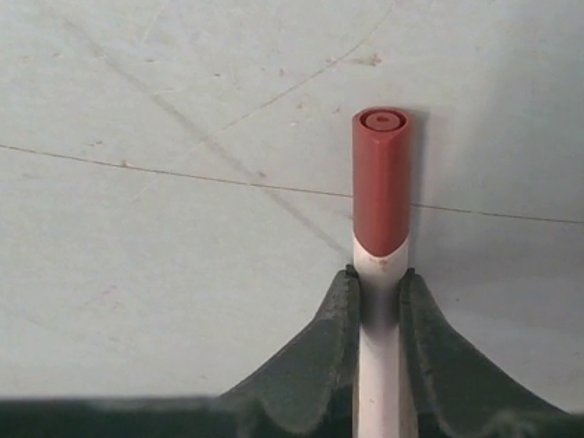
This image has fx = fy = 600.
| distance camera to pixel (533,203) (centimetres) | 13.1 |
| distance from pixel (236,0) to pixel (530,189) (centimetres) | 7.4 |
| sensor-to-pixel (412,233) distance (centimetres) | 14.1 |
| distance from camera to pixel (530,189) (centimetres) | 12.9 |
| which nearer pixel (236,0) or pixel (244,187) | pixel (236,0) |
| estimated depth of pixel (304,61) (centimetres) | 11.6 |
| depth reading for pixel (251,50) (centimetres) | 11.6 |
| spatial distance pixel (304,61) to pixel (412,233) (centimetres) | 4.9 |
